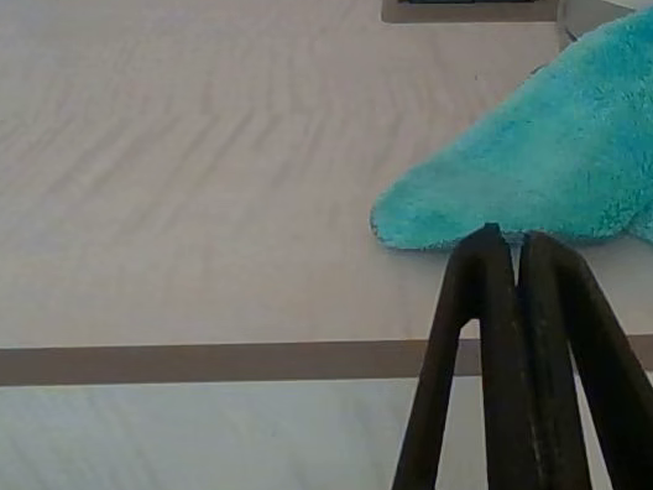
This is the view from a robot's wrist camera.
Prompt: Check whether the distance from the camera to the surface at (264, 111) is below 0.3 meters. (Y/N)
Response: N.

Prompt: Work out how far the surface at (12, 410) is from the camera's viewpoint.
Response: Depth: 34.7 centimeters.

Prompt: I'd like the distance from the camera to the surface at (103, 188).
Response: The depth is 43.7 centimeters.

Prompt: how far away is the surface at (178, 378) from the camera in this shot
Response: The depth is 32.9 centimeters.

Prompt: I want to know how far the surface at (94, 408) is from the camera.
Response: 34.2 centimeters.

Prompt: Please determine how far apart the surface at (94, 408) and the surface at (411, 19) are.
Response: I get 38.5 centimeters.

